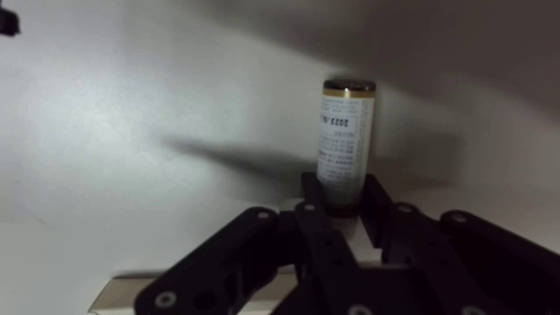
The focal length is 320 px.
Determine whether the printed bottle is narrower than 50 millimeters.
a: Yes
b: No
a: Yes

The printed bottle — real length?
a: 61 millimeters
b: 112 millimeters
a: 61 millimeters

